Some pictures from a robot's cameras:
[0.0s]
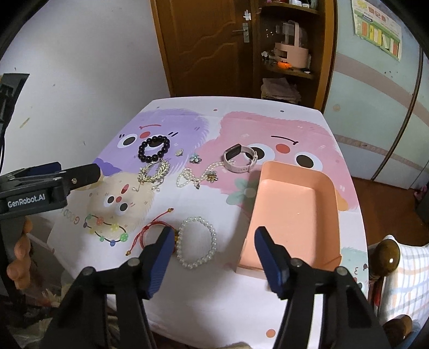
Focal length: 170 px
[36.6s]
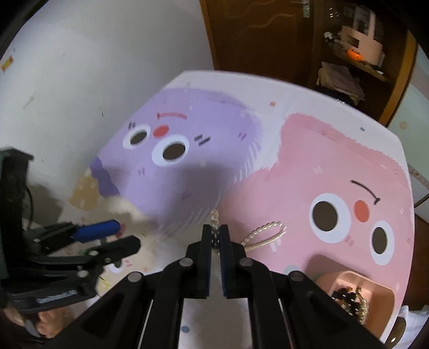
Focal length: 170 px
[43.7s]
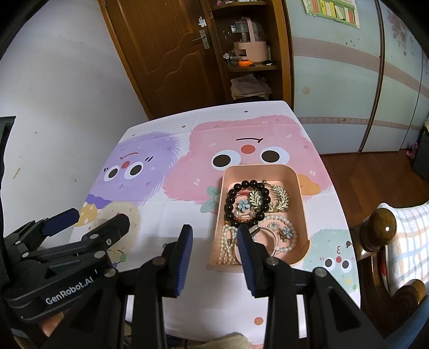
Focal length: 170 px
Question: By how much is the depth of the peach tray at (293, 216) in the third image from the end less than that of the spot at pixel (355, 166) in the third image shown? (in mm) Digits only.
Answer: 790

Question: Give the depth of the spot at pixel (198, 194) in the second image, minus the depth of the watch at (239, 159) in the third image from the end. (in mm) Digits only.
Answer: -120

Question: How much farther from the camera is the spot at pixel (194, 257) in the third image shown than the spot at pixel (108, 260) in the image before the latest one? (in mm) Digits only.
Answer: 145

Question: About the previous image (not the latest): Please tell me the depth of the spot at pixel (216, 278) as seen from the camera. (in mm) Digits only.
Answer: 160

